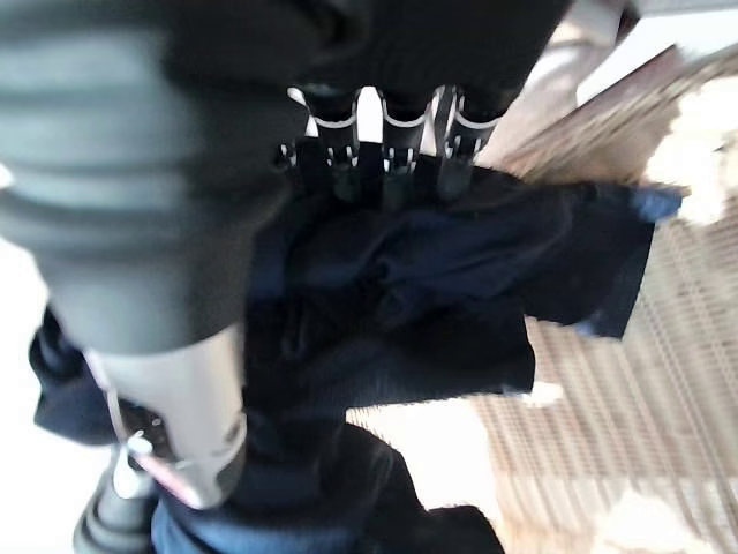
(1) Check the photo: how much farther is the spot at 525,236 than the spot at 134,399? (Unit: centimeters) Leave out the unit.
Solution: 6.6
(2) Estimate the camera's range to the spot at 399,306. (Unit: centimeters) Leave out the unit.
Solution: 14.1
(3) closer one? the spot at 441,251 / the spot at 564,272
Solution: spot at 441,251
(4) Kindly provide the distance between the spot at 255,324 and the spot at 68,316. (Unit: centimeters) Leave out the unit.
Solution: 6.4
